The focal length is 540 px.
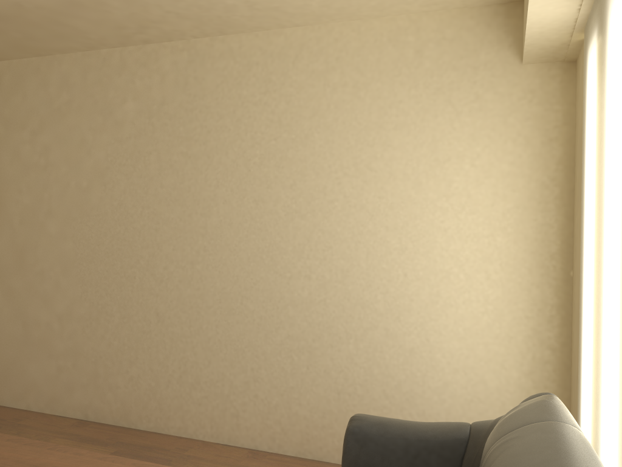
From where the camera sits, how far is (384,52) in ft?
11.9

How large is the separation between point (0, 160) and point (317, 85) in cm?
297

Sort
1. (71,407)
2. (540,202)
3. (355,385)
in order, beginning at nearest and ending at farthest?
(540,202)
(355,385)
(71,407)

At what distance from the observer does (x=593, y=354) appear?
227 cm

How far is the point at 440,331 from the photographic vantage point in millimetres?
3407

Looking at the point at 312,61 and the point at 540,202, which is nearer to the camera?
the point at 540,202

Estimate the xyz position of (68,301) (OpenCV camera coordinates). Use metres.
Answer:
(-1.99, 0.55, 4.41)

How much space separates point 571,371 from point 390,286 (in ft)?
3.80

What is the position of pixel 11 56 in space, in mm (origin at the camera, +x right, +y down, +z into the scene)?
(-2590, -1533, 4664)

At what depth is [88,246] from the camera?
172 inches

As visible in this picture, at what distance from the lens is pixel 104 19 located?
385 centimetres

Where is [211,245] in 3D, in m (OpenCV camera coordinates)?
(-0.74, 0.09, 3.99)

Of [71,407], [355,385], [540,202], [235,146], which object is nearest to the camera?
[540,202]

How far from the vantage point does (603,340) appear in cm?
206

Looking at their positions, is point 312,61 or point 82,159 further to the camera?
point 82,159

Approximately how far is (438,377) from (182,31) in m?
3.04

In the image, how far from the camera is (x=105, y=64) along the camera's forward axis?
441 cm

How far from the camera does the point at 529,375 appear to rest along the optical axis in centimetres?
322

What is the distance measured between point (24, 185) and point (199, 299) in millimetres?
1976

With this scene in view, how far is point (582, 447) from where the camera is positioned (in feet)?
4.47

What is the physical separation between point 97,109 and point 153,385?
2.26 metres

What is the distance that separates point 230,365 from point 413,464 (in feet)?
6.18

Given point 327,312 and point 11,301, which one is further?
point 11,301
